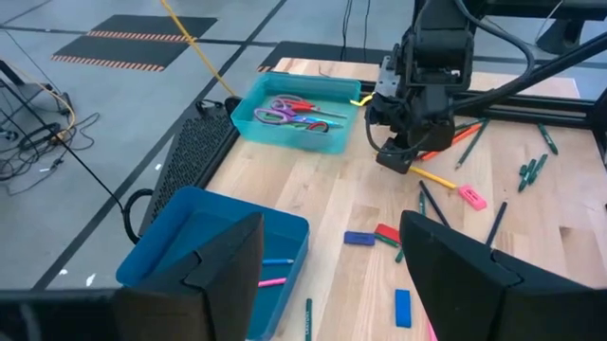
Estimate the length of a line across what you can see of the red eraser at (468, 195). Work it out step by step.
Real span: about 5.2 cm
Endpoints: (460, 187), (483, 208)
Span in pixels = sqrt((483 - 460)^2 + (208 - 187)^2) = 31 px
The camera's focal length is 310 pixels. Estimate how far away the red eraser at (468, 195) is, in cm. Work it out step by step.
Distance = focal length * real span / span in pixels = 310 * 5.2 / 31 = 52.0 cm
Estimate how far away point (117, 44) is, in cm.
322.7
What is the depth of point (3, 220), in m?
1.784
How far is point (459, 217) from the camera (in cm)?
52.6
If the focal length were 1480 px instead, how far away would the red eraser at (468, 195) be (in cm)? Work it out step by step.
Distance = focal length * real span / span in pixels = 1480 * 5.2 / 31 = 248.3 cm
